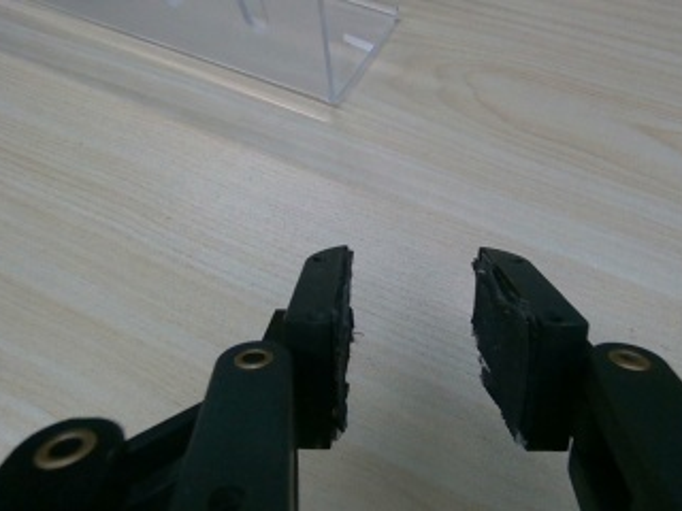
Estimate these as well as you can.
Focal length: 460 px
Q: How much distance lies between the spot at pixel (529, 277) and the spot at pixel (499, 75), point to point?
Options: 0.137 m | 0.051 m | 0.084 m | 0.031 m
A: 0.137 m
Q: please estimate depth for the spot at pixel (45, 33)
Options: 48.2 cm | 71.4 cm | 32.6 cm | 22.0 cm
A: 22.0 cm
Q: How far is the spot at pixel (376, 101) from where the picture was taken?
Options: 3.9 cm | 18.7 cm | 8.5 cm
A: 18.7 cm
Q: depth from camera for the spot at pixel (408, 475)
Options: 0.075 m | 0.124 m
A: 0.124 m
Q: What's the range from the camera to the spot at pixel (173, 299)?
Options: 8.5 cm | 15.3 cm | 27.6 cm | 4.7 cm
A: 15.3 cm
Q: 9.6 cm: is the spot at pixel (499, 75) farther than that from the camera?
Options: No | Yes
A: Yes
